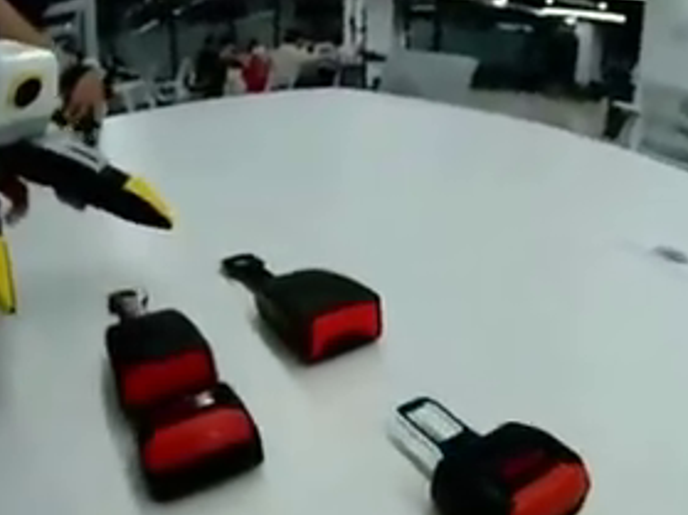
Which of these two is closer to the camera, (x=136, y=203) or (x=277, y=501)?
(x=277, y=501)

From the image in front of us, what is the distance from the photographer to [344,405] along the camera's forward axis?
25.0 centimetres

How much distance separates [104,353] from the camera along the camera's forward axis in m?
0.29

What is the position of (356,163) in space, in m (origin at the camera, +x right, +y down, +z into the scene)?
(0.017, -0.134, 0.736)

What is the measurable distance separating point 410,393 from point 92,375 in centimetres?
18.1

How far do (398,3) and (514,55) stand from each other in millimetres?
1311

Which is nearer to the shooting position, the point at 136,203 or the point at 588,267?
the point at 136,203

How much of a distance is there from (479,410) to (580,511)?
0.259 feet

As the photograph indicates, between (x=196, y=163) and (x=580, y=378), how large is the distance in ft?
2.13

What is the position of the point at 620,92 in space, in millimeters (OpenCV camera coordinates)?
(2729, -1803, 4618)

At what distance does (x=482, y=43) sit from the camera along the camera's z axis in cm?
508.3

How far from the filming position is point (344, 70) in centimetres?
466.6

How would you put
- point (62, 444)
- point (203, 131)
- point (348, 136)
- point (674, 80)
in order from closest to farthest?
point (62, 444)
point (348, 136)
point (203, 131)
point (674, 80)

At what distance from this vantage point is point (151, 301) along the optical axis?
0.35m

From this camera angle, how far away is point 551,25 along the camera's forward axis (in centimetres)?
492.1

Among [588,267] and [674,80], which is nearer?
[588,267]

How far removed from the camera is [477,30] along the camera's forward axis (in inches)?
198.98

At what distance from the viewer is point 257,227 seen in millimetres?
488

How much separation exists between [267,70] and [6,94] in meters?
4.38

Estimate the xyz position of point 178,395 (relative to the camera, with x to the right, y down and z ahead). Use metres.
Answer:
(-0.079, 0.064, 0.235)

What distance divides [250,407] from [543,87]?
18.110ft

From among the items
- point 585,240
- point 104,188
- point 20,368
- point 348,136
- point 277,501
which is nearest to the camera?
point 277,501

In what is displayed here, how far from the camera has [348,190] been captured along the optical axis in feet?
1.98
